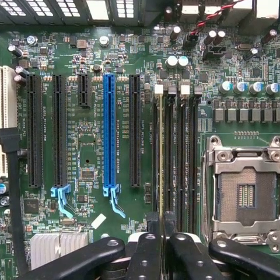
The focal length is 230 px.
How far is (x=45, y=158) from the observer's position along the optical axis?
0.193 metres

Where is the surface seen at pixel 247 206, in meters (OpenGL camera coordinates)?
(0.092, -0.057, -0.194)

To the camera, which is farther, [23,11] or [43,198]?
[43,198]

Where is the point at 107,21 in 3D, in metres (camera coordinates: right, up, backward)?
(-0.026, 0.096, -0.187)

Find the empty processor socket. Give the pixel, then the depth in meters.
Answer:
[245, 195], 0.195 meters

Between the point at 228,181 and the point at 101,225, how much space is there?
11.4 centimetres

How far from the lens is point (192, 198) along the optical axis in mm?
193

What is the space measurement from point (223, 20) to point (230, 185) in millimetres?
136

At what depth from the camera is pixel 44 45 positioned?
191 millimetres

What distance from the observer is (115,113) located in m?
0.187

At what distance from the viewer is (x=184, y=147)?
0.192m

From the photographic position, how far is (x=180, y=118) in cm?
19.2

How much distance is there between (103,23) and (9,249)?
20.5cm

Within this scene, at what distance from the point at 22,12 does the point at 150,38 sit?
0.325 feet

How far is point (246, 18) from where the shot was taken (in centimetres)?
17.6

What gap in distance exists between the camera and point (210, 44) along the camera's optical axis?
191 millimetres

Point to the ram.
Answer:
(160, 152)
